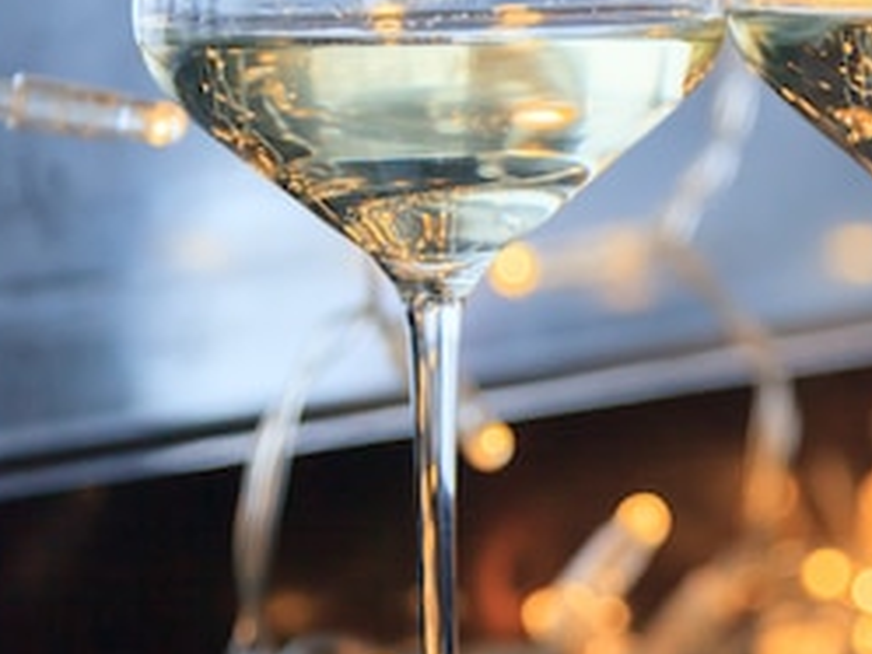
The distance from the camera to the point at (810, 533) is 117.4 centimeters.
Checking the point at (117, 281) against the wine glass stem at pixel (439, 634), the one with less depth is the wine glass stem at pixel (439, 634).
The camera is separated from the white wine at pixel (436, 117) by 84.2 centimeters.
